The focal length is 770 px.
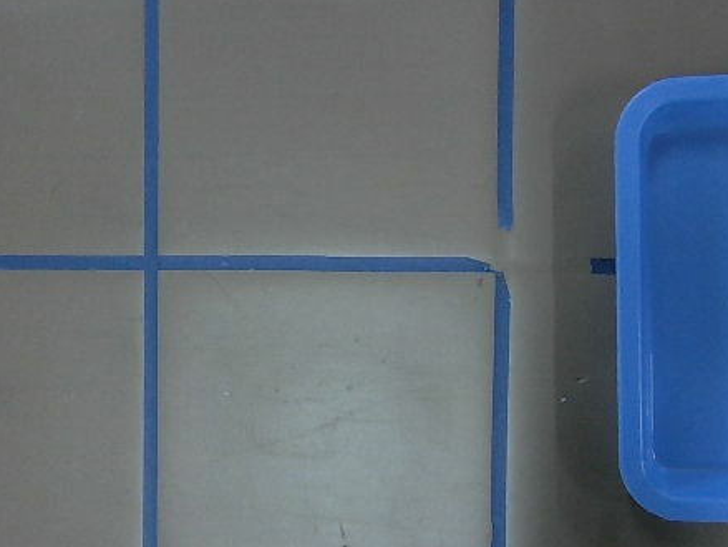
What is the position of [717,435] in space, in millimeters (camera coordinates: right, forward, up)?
(223, 469, -102)

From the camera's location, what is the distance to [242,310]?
53.1 cm

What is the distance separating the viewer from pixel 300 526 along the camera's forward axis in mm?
522

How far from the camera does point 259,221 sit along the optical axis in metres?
0.53

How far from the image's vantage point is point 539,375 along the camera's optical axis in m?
0.49

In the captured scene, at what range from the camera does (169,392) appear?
1.772 ft

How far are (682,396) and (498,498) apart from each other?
136 millimetres

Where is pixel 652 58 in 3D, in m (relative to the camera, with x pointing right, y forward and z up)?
(0.183, 0.481, 0.137)

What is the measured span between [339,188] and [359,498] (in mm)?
209

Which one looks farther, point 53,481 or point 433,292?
point 53,481

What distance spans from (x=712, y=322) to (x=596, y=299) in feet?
0.24

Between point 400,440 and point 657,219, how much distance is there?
0.22 m

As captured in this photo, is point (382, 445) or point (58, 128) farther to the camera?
point (58, 128)

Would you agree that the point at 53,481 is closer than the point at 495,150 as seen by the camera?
No

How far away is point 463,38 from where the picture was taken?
50.4 cm

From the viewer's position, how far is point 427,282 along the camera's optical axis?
50.7 cm

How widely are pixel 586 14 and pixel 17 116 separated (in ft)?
1.30

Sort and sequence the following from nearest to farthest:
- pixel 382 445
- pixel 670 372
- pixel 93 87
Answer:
pixel 670 372 → pixel 382 445 → pixel 93 87

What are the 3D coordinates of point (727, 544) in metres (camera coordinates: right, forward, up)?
(0.231, 0.469, -0.173)

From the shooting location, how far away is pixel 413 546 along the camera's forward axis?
0.51 metres

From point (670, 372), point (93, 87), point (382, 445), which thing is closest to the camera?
point (670, 372)

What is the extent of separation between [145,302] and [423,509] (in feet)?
0.78

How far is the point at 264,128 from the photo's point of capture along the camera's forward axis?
1.737ft
